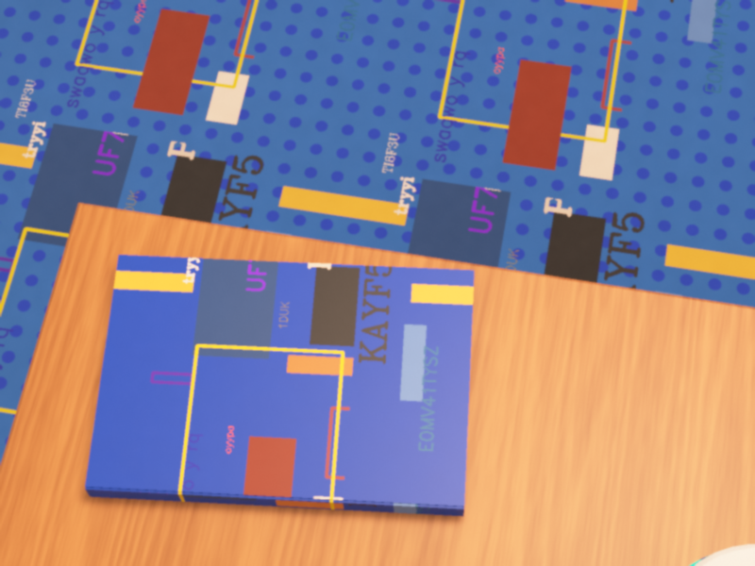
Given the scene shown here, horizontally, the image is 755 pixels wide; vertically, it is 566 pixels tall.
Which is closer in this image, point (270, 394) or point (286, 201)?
point (270, 394)

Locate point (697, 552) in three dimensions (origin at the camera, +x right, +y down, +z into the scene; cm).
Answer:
(14.2, 11.9, 70.8)

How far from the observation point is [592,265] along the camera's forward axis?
1485 millimetres

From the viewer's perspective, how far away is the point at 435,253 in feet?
4.905

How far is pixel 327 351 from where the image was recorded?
29.16 inches

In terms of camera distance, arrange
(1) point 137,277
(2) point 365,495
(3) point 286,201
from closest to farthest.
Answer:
(2) point 365,495 → (1) point 137,277 → (3) point 286,201

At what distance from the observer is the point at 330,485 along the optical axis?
0.714 meters

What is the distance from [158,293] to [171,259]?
0.73 inches

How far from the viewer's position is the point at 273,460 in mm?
719

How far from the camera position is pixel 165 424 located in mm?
728

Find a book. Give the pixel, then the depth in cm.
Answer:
(285, 385), 73.4 cm

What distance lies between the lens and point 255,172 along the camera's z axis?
1537 millimetres

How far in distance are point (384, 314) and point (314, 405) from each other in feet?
0.180

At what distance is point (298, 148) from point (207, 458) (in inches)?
33.55

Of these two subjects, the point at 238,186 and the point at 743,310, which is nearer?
the point at 743,310

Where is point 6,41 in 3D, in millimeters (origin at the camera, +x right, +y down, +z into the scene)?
(-374, -244, 1609)

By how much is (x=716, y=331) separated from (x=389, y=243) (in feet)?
2.511

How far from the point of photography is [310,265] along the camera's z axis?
0.759 m
